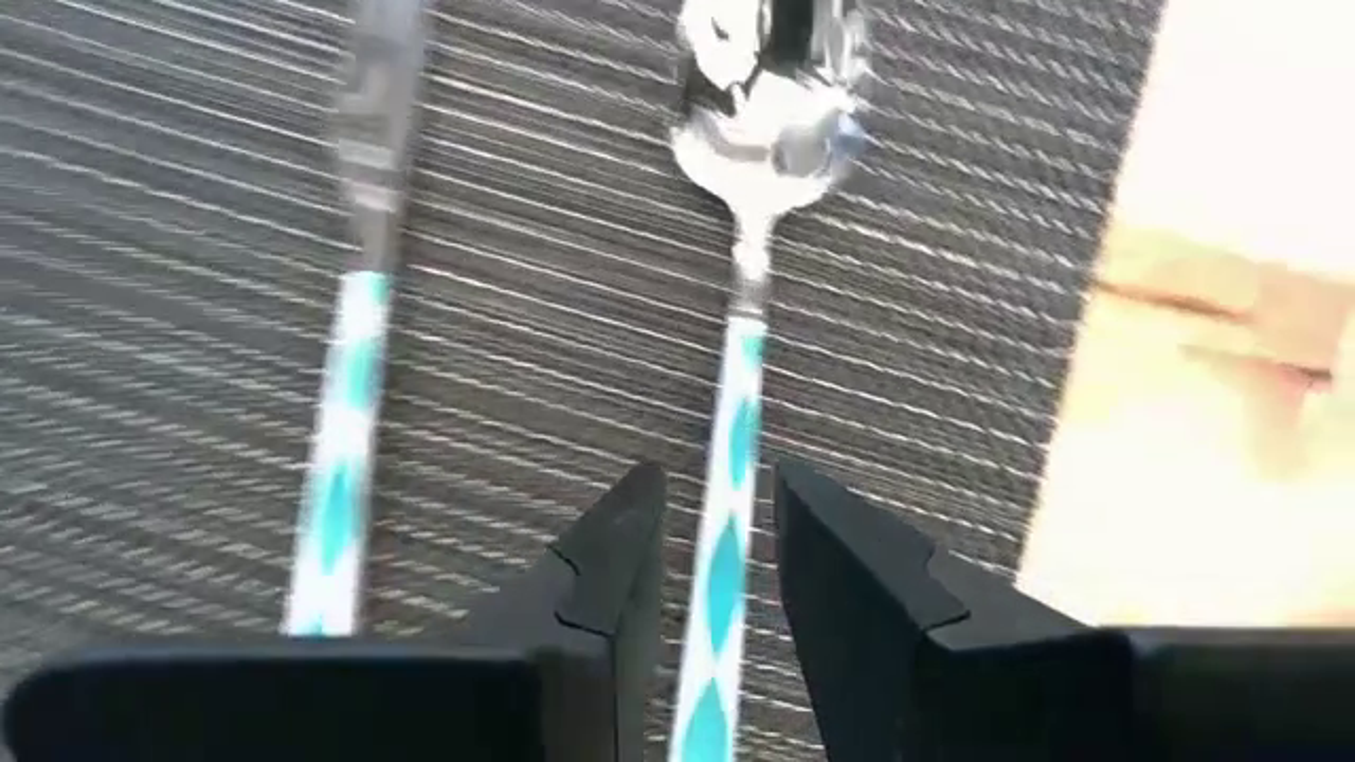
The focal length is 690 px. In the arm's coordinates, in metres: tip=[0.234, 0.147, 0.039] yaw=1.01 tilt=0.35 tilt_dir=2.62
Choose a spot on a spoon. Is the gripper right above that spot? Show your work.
Spoon: pixel (739, 318)
Where the gripper would land: (722, 458)
Gap right in the image ~ 0.004 m
Gap up in the image ~ 0.032 m
Image right, in the arm's axes = (cos(yaw), sin(yaw)) = (cos(1.01), sin(1.01)) = (0.532, 0.847)
Image up, in the arm's axes = (-sin(yaw), cos(yaw)) = (-0.847, 0.532)
Move = gap right * image right + gap up * image up = 0.004 * (0.532, 0.847) + 0.032 * (-0.847, 0.532) = (-0.025, 0.020) m
New position = tip + move = (0.234, 0.147) + (-0.025, 0.020) = (0.209, 0.167) m
Distance to move = sqrt((-0.025)**2 + 0.020**2) = 0.032 m
Lined up (within 0.02 m)? 0.032 >= 0.02, so no
